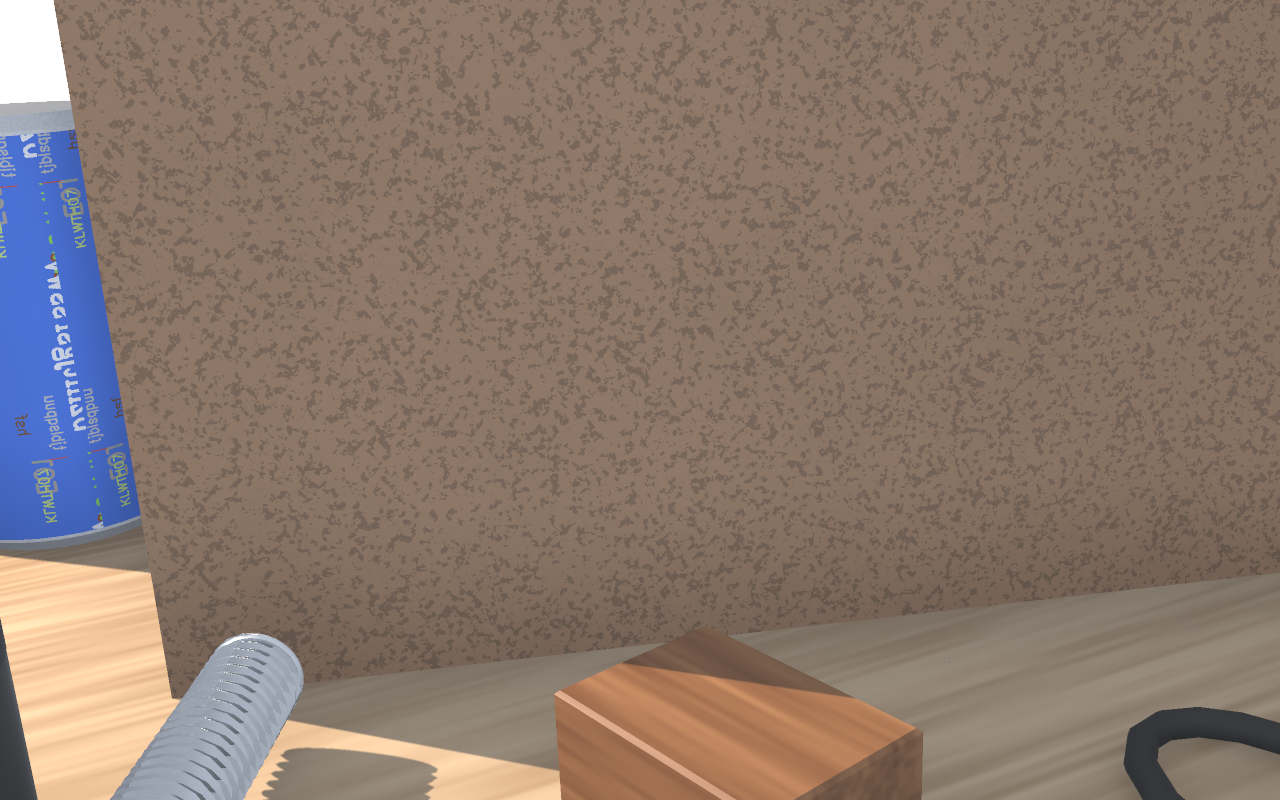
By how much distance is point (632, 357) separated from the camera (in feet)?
0.930

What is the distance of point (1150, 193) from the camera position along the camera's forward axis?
0.956 feet

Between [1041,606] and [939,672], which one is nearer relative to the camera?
[939,672]

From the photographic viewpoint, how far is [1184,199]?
293 mm

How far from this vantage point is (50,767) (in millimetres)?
265

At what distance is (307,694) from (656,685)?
0.312ft

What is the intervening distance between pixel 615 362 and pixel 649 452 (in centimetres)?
2.2

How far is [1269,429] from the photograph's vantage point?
31.4cm

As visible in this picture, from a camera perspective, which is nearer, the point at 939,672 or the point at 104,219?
the point at 104,219

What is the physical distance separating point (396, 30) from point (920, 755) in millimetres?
168

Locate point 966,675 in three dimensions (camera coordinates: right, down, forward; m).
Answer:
(0.072, 0.060, 0.285)

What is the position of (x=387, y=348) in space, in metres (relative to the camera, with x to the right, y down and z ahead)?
(-0.053, -0.011, 0.275)

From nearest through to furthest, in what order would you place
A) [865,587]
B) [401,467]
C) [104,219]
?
[104,219]
[401,467]
[865,587]

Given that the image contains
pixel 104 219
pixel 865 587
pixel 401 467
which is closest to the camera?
pixel 104 219

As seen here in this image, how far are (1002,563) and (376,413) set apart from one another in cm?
15.2

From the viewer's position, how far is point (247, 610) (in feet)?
0.941

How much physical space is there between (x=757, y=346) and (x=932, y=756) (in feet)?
0.306

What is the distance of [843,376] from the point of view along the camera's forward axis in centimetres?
29.3

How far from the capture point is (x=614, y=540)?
0.969 feet

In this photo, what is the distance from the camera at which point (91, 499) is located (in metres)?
0.372

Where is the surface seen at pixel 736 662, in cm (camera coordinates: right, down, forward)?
(1.8, 4.9, 24.2)

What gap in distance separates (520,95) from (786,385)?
0.086 metres
